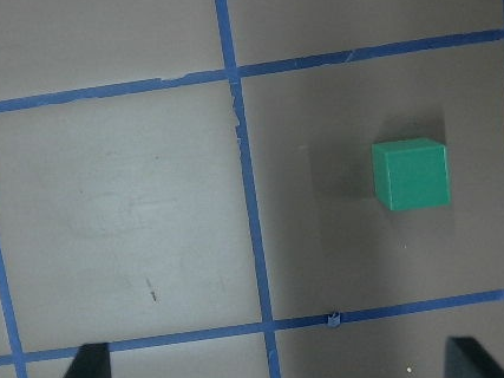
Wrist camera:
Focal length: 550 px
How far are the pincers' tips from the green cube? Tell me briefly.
Measured from the fingertips, the green cube is 31 cm away.
